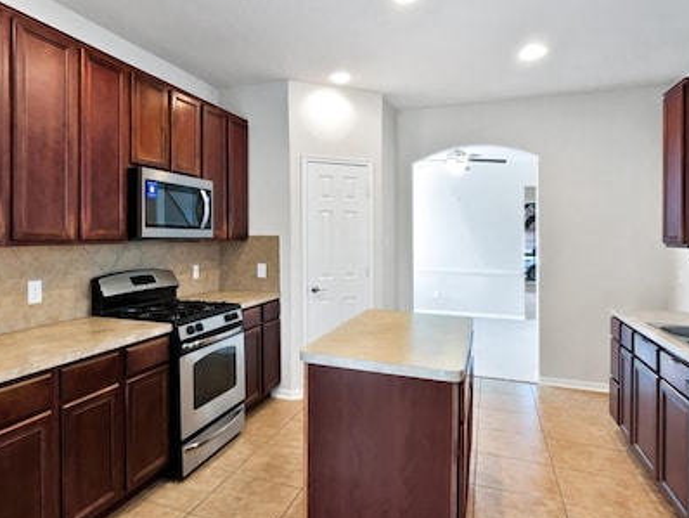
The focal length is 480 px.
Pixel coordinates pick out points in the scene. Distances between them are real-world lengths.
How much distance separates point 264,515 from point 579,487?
1.82 metres

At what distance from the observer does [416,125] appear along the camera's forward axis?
5.28 metres

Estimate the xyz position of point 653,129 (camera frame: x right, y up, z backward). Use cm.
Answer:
(270, 114, -463)

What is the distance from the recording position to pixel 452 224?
9267 millimetres

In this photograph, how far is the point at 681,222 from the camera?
329 centimetres

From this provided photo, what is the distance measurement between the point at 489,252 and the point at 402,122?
4.40 metres

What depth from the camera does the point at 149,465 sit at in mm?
2495

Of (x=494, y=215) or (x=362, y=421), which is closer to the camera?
(x=362, y=421)

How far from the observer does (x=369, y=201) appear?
4.59 metres

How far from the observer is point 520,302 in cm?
893

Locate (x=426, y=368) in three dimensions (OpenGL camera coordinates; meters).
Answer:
(0.30, -0.41, -1.82)

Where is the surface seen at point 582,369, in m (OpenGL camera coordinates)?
(2.21, -1.05, -4.77)

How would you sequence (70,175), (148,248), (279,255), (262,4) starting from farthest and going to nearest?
1. (279,255)
2. (148,248)
3. (262,4)
4. (70,175)

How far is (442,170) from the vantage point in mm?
9252

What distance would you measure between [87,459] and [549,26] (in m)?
3.66

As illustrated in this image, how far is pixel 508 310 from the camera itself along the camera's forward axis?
8959 mm

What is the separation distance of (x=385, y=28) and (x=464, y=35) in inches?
21.9

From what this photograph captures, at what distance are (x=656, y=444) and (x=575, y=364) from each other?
212cm

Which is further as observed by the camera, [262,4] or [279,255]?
[279,255]

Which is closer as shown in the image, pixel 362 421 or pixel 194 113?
pixel 362 421

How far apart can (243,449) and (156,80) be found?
2523mm

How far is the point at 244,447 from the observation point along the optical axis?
3202 mm

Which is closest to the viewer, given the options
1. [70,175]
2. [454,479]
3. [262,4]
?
[454,479]
